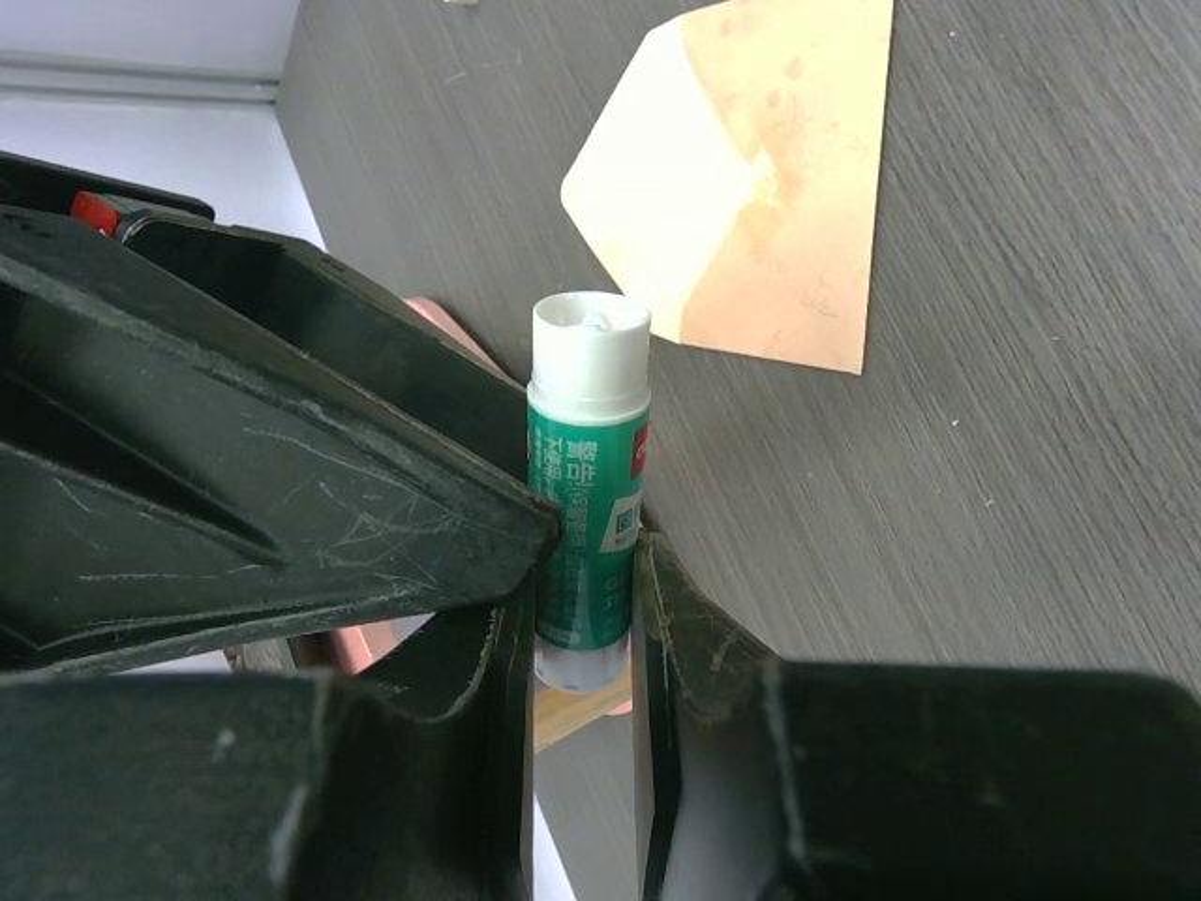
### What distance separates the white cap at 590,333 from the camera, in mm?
102 millimeters

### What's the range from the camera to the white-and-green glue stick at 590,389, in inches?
4.2 inches

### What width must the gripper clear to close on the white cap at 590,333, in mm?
16 millimeters

